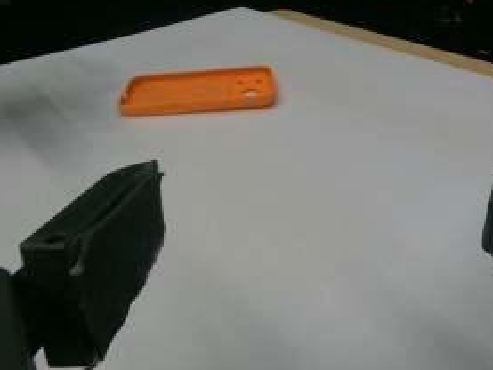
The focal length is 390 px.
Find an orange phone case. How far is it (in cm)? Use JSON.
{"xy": [225, 88], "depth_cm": 40.8}
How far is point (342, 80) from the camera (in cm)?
42.7
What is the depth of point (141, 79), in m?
0.420
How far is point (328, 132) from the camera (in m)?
0.338
